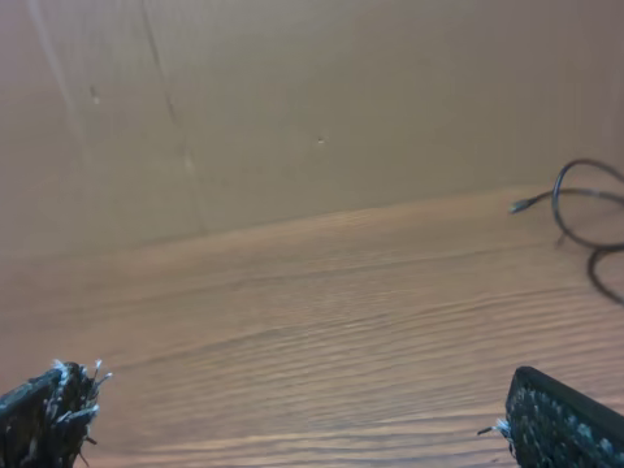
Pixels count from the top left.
> So how far is the spot at pixel x=78, y=47 from the spot at pixel x=404, y=39? Measure in centimeters. Digits only.
42.4
> Distance of the spot at pixel x=60, y=323 from the lens? Measure in centimeters. Digits only.
48.8
> The spot at pixel x=60, y=323 from the spot at pixel x=505, y=191, distance? Measure in centimeters. Digits only.
60.8
